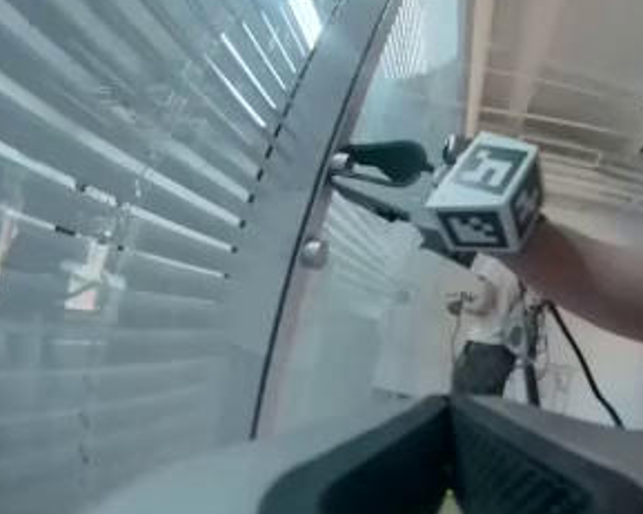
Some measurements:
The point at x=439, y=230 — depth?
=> 0.26 m
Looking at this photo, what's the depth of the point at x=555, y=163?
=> 2.99 m
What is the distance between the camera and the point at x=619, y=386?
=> 2.58 m
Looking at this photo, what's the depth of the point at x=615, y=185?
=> 2.74 m
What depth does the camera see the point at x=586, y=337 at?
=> 2.83 m
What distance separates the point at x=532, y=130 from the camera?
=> 3.21 m
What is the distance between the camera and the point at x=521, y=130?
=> 3.29 m
